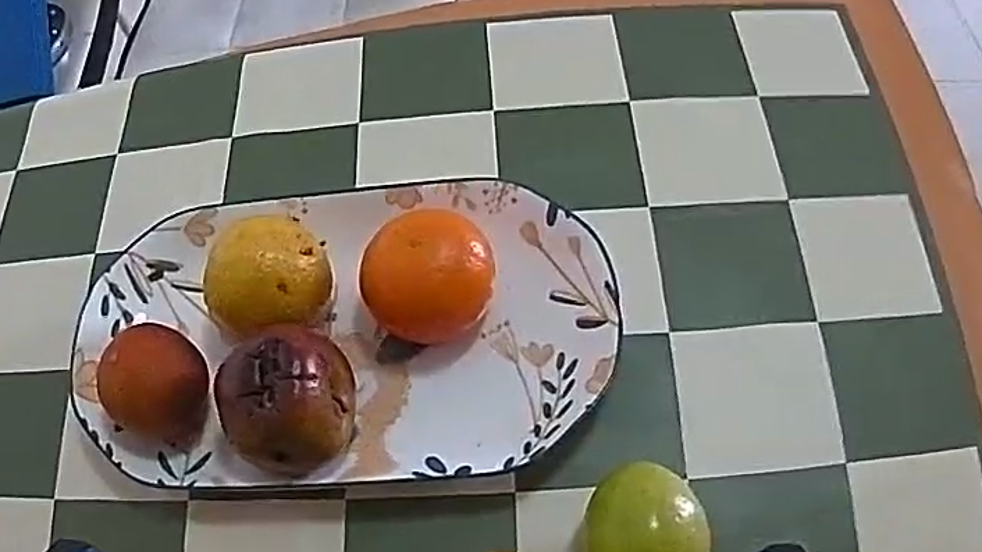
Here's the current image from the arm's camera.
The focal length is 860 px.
Would shifting the green fruit @ 644,531 to the left, in the camera's view, reduce its clearance from the yellow fruit @ 271,271? Answer: Yes.
Swiping on a touchscreen showing this image from the yellow fruit @ 271,271 straight over to the green fruit @ 644,531, would the swipe go right or left? Answer: Right.
Which side of the photo, top or bottom, should a crop start from so that the dark bruised fruit @ 288,401 disappears before the yellow fruit @ 271,271? Answer: Bottom.
